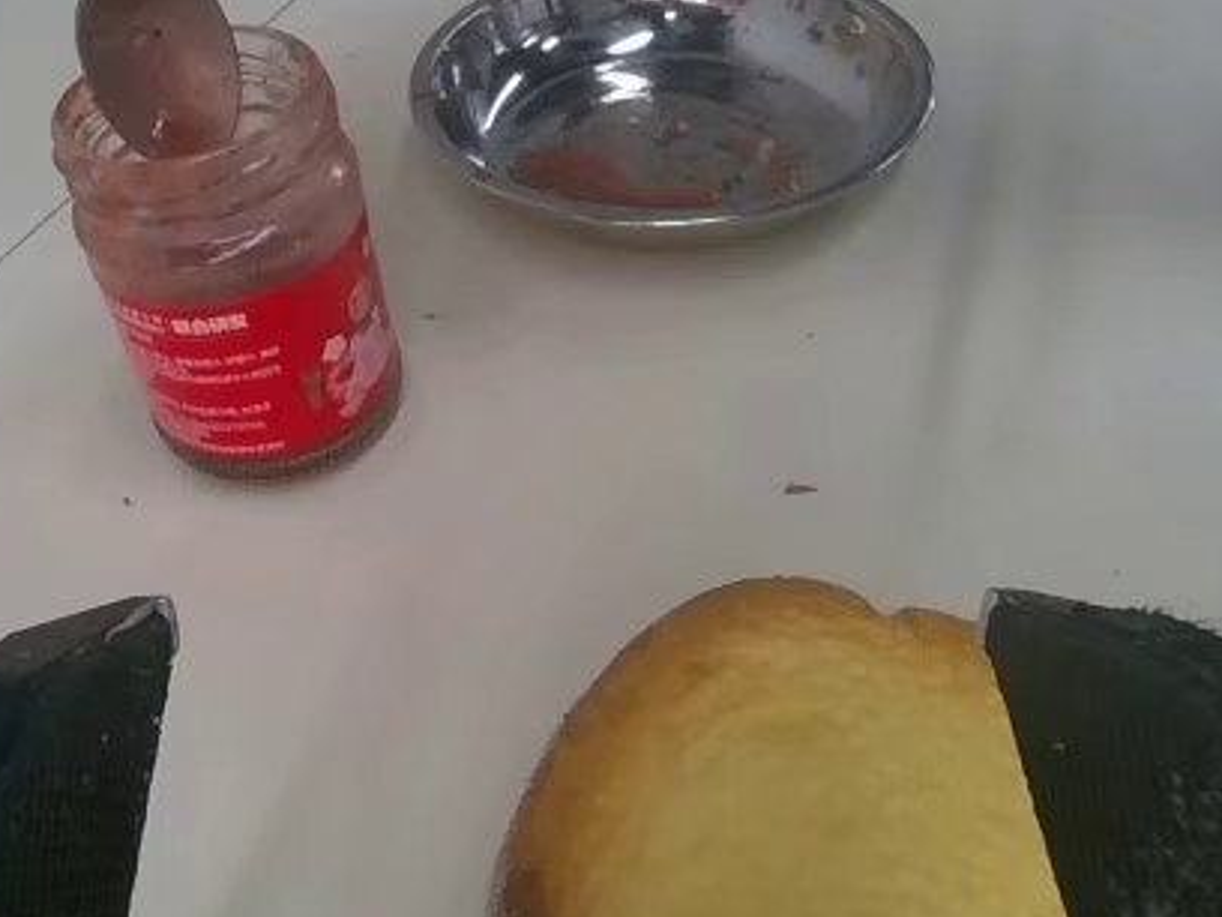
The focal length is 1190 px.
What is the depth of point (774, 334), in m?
0.277
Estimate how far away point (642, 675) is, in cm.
19.5
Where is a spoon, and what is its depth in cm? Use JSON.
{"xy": [139, 13], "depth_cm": 19.6}
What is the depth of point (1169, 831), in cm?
7.6
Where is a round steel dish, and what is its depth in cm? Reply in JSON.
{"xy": [678, 88], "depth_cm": 34.9}
